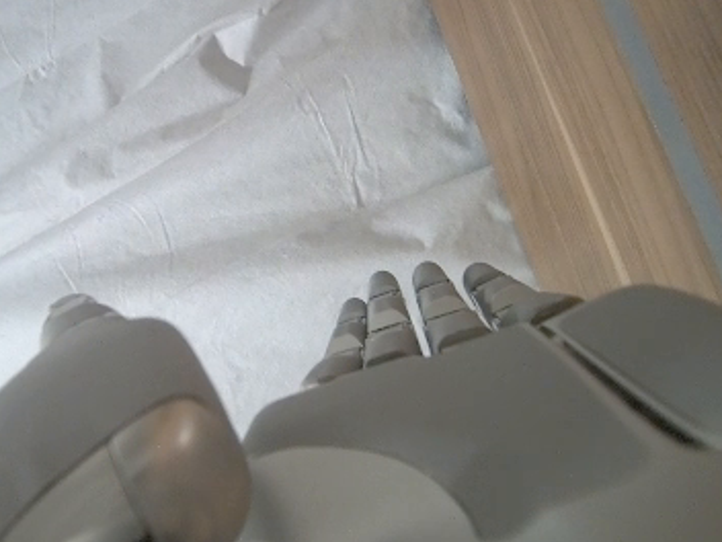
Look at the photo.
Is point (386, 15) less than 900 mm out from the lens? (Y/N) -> Y
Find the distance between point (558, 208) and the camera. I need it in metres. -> 0.41 m
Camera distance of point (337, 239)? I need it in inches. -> 21 in
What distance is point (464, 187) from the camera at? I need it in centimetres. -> 55 cm
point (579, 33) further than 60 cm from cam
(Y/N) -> N
